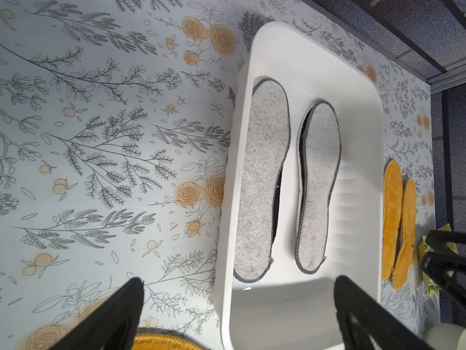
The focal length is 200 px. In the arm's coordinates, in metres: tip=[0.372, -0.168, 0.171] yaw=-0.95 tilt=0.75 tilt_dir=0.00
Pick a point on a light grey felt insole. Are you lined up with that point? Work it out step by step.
Light grey felt insole: at (269, 130)
Where the gripper would land if lowered straight down: (174, 235)
Gap right in the picture ≈ 0.118 m
Gap up in the picture ≈ 0.127 m
Picture right, in the arm's axes = (cos(yaw), sin(yaw)) = (cos(-0.95), sin(-0.95)) = (0.582, -0.813)
Picture up, in the arm's axes = (-sin(yaw), cos(yaw)) = (0.813, 0.582)
Move = gap right · picture right + gap up · picture up = 0.118 · (0.582, -0.813) + 0.127 · (0.813, 0.582) = (0.172, -0.022) m
Target = tip + move = (0.372, -0.168) + (0.172, -0.022) = (0.544, -0.190) m
Length of the move = √(0.172² + (-0.022)²) = 0.173 m
Lined up (within 0.02 m)? 0.173 ≥ 0.02, so no
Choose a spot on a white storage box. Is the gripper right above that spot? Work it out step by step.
White storage box: at (277, 312)
Where the gripper would land if lowered straight down: (174, 235)
Gap right in the picture ≈ 0.141 m
Gap up in the picture ≈ -0.108 m
Picture right, in the arm's axes = (cos(yaw), sin(yaw)) = (cos(-0.95), sin(-0.95)) = (0.582, -0.813)
Picture up, in the arm's axes = (-sin(yaw), cos(yaw)) = (0.813, 0.582)
Move = gap right · picture right + gap up · picture up = 0.141 · (0.582, -0.813) + (-0.108) · (0.813, 0.582) = (-0.006, -0.177) m
Target = tip + move = (0.372, -0.168) + (-0.006, -0.177) = (0.366, -0.345) m
Length of the move = √((-0.006)² + (-0.177)²) = 0.177 m
Lined up (within 0.02 m)? 0.177 ≥ 0.02, so no
